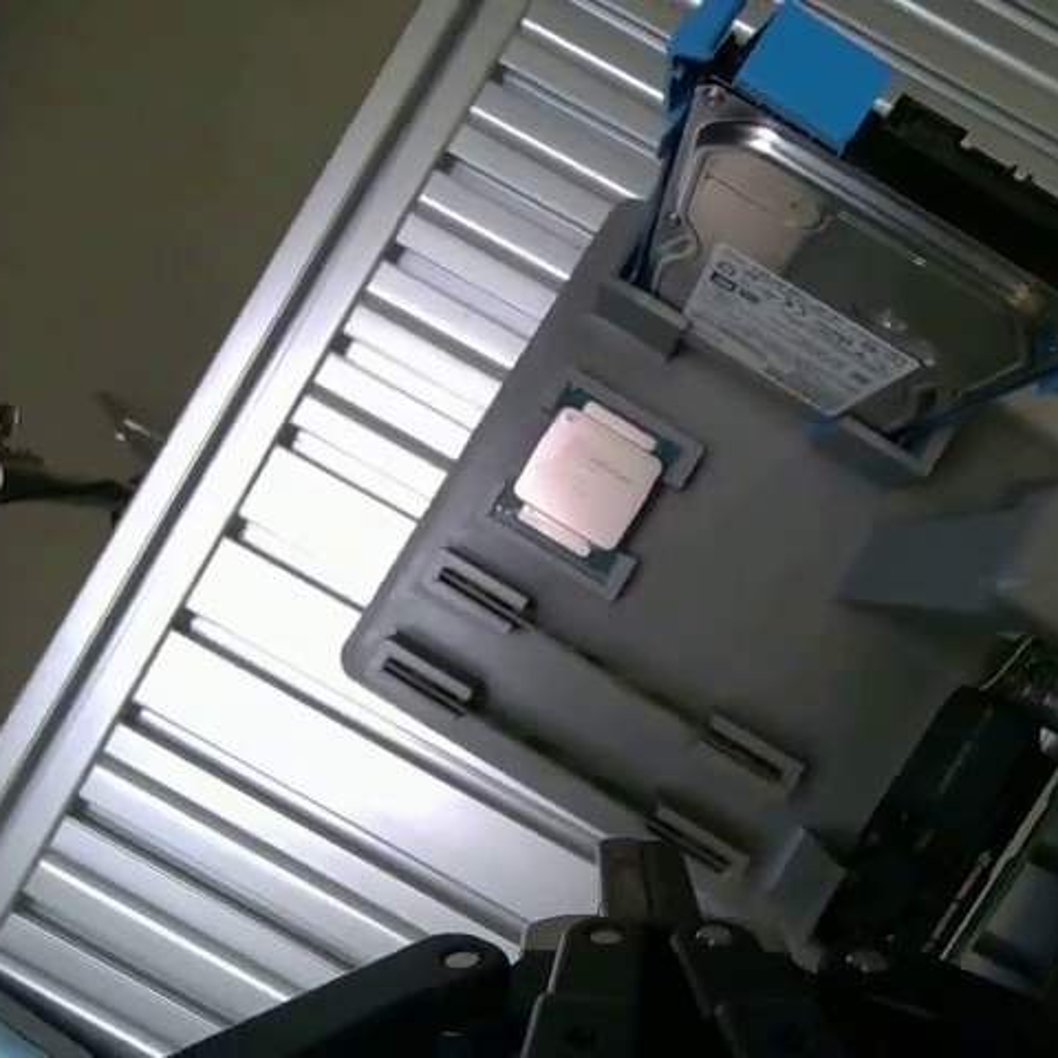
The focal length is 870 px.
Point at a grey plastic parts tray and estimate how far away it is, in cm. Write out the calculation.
Position in the image: (677, 684)
Edge pixels: (568, 810), (806, 426)
Size in the image = sqrt((806 - 568)^2 + (810 - 426)^2) = 452 px
Actual size ≈ 16.5 cm
Depth = focal length * actual size / size in the image = 870 * 16.5 / 452 = 31.8 cm
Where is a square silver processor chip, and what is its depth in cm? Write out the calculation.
Position in the image: (589, 474)
Edge pixels: (552, 538), (624, 419)
Size in the image = sqrt((624 - 552)^2 + (538 - 419)^2) = 139 px
Actual size ≈ 4.9 cm
Depth = focal length * actual size / size in the image = 870 * 4.9 / 139 = 30.7 cm
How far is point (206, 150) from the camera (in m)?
1.225
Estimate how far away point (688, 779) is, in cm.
31.2
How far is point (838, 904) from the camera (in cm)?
27.6
